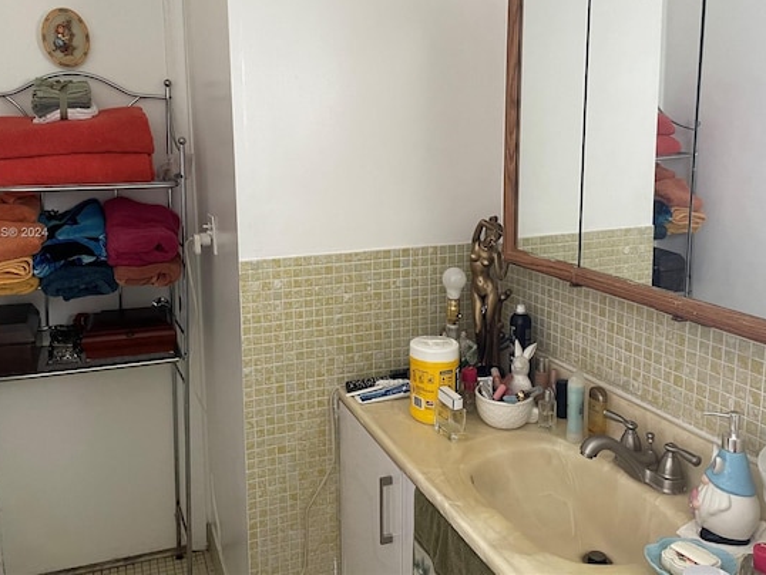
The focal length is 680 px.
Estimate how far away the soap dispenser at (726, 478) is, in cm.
103.1
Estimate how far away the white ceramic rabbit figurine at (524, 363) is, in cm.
151.8
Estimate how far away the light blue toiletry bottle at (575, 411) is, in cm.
138.6
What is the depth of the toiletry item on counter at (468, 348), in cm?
165.1
